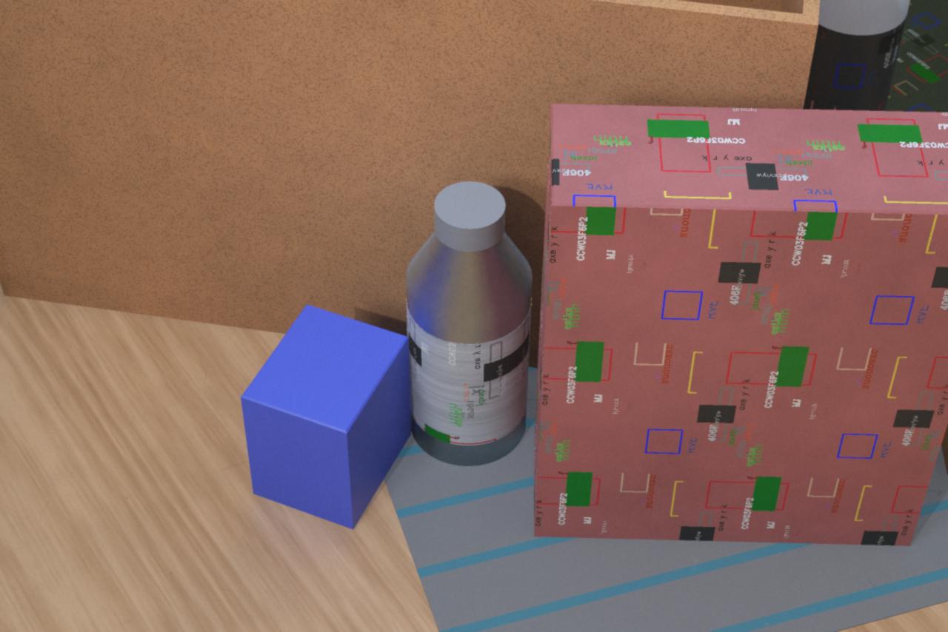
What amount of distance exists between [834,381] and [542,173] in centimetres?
15.9

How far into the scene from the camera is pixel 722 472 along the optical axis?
749 mm

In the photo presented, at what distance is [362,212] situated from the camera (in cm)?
80.4

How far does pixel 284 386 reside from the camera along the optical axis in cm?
75.6

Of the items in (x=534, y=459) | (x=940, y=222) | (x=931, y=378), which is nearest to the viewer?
(x=940, y=222)

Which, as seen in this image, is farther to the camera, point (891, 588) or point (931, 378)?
point (891, 588)

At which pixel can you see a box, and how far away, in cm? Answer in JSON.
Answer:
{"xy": [328, 415], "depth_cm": 74.5}

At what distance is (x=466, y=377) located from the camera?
2.525 ft

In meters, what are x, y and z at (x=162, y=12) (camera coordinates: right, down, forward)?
(-0.133, -0.129, 0.742)

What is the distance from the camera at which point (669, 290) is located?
671mm

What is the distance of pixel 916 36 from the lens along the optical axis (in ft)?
8.308

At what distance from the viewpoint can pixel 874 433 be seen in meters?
0.728

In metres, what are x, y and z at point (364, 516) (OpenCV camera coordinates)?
(-0.050, 0.091, 0.793)

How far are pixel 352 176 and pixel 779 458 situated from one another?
0.746 ft

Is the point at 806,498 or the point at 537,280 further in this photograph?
the point at 537,280

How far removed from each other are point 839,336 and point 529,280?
0.142m

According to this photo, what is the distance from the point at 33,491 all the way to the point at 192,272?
0.131m

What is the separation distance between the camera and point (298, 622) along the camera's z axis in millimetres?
753
